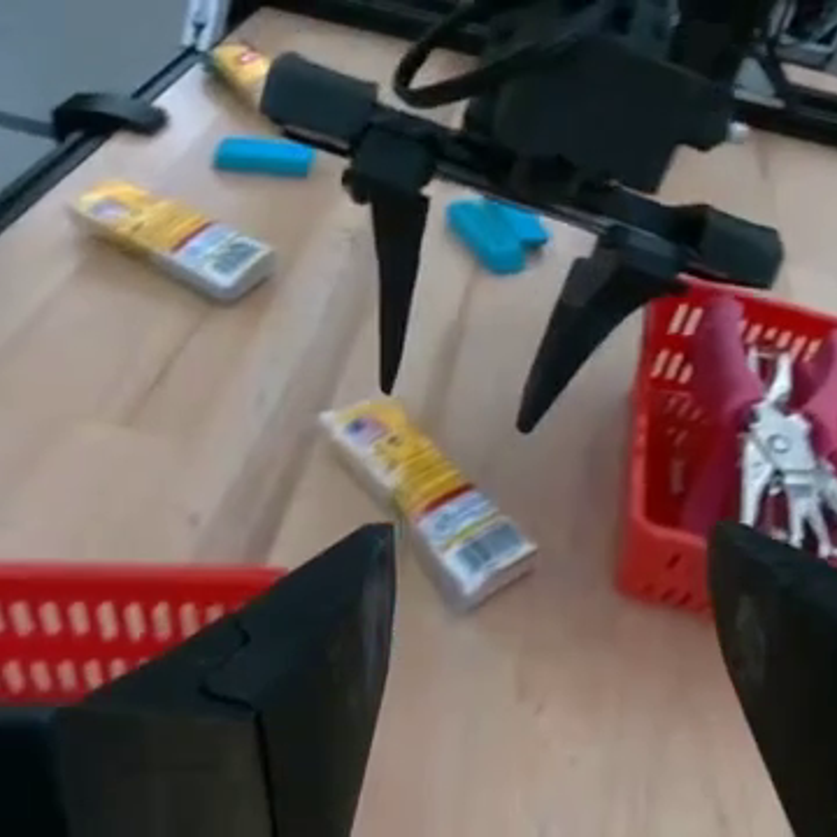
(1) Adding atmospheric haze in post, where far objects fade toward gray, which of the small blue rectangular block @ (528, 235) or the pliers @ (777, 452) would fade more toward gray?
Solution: the small blue rectangular block
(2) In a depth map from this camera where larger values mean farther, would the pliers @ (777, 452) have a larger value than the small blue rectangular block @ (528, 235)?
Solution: no
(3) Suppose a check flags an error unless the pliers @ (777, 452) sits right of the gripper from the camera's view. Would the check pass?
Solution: yes
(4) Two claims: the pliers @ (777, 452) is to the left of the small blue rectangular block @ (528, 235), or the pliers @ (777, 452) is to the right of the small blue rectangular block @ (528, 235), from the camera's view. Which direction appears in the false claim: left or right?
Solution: left
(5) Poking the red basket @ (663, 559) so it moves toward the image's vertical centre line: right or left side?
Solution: right
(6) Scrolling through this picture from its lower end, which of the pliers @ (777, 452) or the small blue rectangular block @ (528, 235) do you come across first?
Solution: the pliers
